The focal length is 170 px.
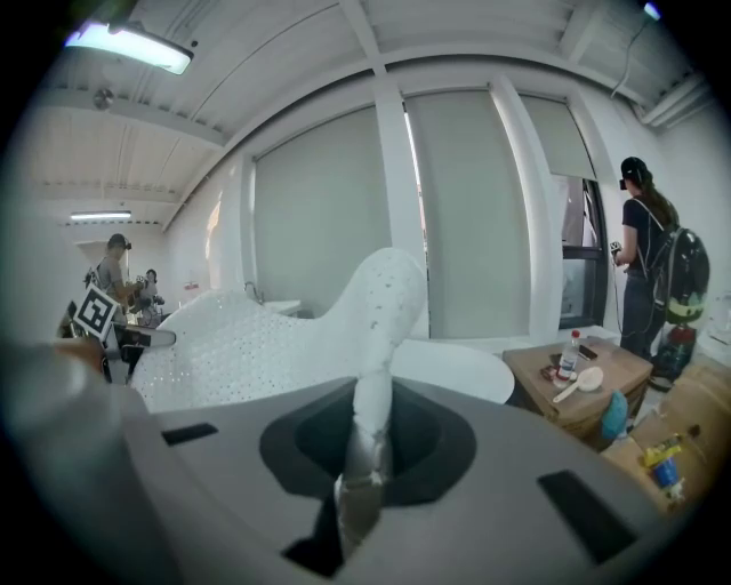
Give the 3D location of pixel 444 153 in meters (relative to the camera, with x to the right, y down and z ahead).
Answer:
(0.546, -1.024, 1.031)

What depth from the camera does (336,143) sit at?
125.3 cm

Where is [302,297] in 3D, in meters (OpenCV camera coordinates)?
(-0.654, 0.064, 1.561)

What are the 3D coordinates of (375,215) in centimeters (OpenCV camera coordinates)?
(2.8, -57.6, 125.3)

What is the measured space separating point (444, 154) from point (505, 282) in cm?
103.9

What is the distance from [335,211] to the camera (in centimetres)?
134.8

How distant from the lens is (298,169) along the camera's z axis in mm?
1399

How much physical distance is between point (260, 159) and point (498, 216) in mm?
2484

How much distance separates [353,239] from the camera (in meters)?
1.333

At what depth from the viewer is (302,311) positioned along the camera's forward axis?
158.1 centimetres

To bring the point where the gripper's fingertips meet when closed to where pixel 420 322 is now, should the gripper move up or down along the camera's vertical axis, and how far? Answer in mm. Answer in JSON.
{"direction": "down", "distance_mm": 159}

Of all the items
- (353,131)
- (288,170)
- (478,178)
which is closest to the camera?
(478,178)

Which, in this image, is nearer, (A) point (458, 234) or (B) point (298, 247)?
(A) point (458, 234)

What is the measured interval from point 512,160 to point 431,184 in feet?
2.229

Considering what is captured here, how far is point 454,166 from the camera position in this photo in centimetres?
103.1

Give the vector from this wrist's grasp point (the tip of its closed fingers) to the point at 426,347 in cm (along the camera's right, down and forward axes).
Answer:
(36.0, 31.3, 94.3)

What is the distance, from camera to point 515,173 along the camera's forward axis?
2.926 feet

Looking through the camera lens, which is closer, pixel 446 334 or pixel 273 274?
pixel 446 334

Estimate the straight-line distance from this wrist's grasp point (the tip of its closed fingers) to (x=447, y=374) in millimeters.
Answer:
1036

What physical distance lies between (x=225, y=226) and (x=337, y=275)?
1.594m

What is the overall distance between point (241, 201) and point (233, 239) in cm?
42.7

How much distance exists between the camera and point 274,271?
163.4 centimetres

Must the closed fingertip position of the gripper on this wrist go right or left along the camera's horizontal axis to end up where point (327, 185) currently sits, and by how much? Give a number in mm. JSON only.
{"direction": "left", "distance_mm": 376}

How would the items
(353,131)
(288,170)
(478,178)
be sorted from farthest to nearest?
(288,170) → (353,131) → (478,178)

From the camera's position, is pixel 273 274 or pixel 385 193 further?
pixel 273 274

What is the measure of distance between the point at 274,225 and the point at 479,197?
6.011ft

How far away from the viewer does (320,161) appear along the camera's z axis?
1322 millimetres
